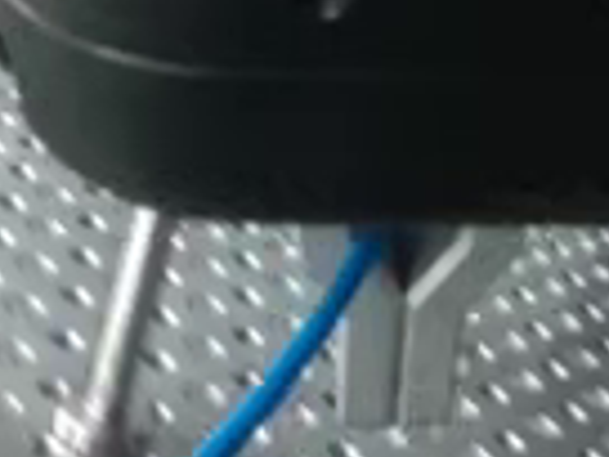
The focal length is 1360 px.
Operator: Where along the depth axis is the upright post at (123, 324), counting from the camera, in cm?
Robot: 24.7
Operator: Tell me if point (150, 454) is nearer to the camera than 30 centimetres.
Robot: yes
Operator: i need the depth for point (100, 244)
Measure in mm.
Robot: 330
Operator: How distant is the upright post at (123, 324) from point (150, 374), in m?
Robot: 0.037
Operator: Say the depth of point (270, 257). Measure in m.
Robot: 0.352
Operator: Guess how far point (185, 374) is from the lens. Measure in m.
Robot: 0.287
